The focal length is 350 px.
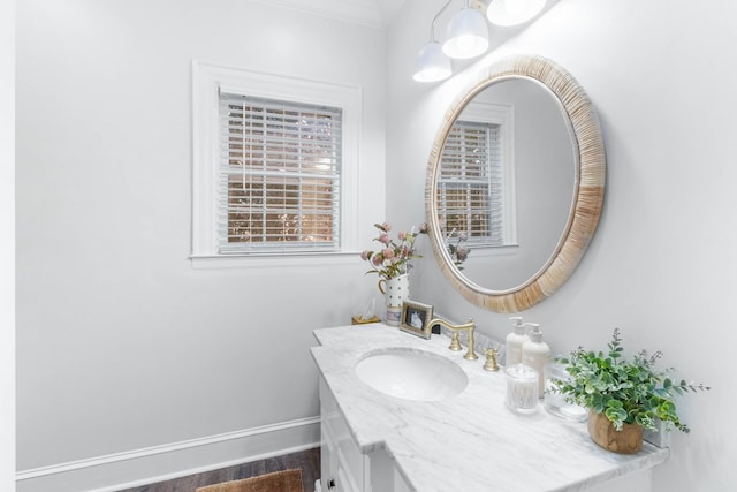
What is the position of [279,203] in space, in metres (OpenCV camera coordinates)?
(-0.54, -0.26, 2.09)

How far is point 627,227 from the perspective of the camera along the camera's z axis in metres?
0.89

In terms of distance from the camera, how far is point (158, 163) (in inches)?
72.0

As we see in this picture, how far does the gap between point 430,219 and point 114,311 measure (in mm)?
1677

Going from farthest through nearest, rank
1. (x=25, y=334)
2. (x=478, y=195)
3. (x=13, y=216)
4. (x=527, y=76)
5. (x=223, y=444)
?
(x=223, y=444) → (x=25, y=334) → (x=478, y=195) → (x=527, y=76) → (x=13, y=216)

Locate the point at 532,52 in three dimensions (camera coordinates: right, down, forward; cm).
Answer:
(54, -64, 115)

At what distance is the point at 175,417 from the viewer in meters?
1.91

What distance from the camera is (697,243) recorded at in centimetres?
75

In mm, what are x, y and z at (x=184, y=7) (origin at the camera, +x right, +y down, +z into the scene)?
(-989, -1284, 1870)

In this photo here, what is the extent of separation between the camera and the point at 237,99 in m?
1.98

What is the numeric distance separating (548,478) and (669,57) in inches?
37.7

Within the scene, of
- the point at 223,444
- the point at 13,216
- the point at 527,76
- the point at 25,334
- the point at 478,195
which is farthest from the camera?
the point at 223,444

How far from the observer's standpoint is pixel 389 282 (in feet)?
5.87

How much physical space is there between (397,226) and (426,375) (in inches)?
37.3

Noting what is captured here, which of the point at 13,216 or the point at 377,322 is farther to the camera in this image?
the point at 377,322

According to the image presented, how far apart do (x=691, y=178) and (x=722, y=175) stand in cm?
5

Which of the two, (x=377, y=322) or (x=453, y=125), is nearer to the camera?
(x=453, y=125)

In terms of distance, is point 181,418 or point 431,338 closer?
point 431,338

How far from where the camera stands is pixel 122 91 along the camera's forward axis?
1.76 meters

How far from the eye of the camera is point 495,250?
1.33 meters

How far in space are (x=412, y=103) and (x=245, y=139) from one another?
97 cm

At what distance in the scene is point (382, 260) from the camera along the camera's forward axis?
1824 millimetres

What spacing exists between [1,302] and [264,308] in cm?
124
